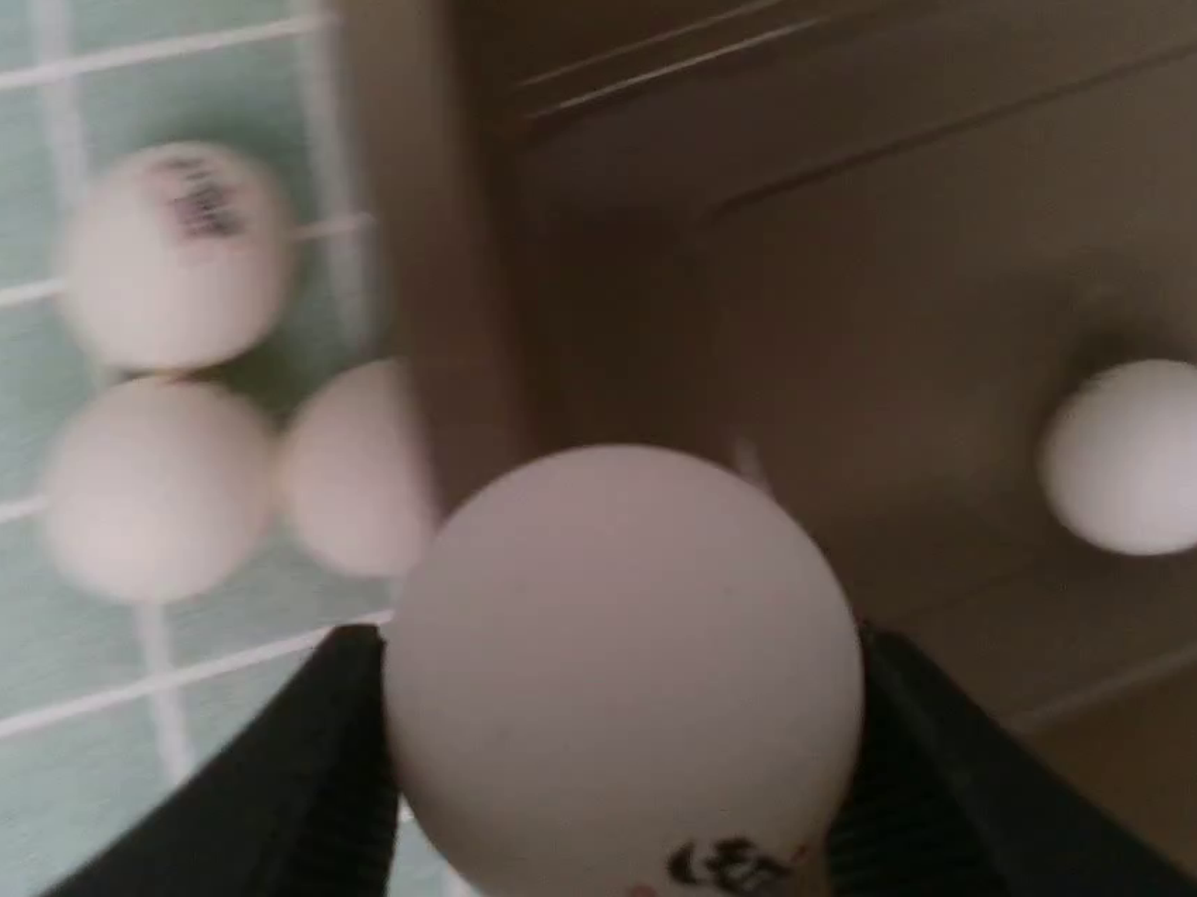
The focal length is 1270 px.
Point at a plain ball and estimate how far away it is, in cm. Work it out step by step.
Position in the image: (161, 458)
Endpoints: (156, 377), (160, 601)
Span in pixels = √((160 − 156)² + (601 − 377)²) = 224 px
Actual span ≈ 4.0 cm
Distance = focal length × actual span ÷ span in pixels = 1270 × 4.0 ÷ 224 = 22.7 cm
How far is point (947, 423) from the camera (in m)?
0.266
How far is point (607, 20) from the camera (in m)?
0.243
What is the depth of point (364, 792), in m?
0.101
